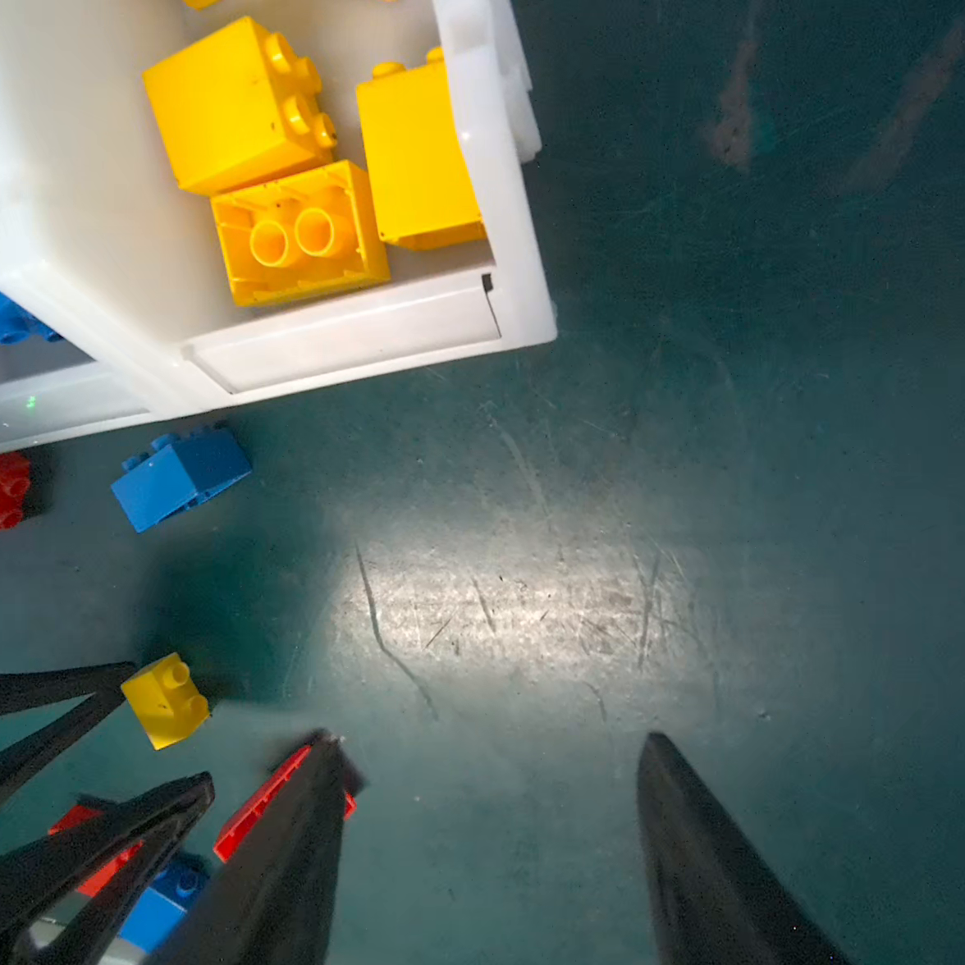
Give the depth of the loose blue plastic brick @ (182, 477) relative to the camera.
roughly 19.3 cm
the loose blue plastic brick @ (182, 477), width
roughly 2.5 cm
